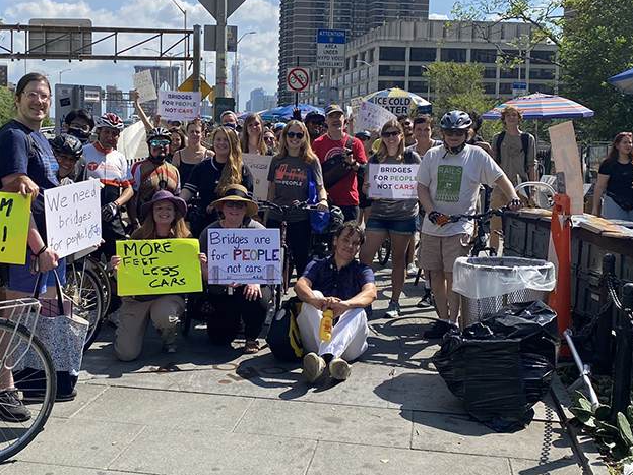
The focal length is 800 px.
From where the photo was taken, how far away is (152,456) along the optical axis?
4.52m

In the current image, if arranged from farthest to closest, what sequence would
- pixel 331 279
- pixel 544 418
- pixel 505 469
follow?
pixel 331 279
pixel 544 418
pixel 505 469

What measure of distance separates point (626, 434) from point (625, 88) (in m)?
9.16

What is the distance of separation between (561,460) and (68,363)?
122 inches

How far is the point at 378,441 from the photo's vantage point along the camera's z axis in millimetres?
4916

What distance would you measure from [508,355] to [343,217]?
11.7ft

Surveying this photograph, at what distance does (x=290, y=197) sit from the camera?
767 centimetres

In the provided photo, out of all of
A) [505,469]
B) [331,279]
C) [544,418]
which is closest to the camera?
[505,469]

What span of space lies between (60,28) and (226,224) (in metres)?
28.3

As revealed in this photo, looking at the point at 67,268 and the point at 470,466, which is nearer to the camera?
the point at 470,466

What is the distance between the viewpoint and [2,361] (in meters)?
4.38

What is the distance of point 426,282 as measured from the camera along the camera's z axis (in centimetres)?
913

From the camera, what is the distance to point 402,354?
6893mm

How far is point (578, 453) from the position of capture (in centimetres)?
488

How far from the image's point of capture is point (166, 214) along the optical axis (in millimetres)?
6430

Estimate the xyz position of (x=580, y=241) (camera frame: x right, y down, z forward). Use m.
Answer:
(2.27, 0.03, 7.21)

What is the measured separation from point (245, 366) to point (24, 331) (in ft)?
7.54

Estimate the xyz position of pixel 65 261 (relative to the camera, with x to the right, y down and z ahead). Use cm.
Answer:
(-179, 18, 555)

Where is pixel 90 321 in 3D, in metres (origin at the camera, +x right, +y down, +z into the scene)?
(-1.95, 0.73, 6.76)

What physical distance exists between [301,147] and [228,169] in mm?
785

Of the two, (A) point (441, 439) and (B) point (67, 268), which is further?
(B) point (67, 268)

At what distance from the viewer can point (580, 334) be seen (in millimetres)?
5773

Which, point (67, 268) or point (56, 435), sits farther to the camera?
point (67, 268)
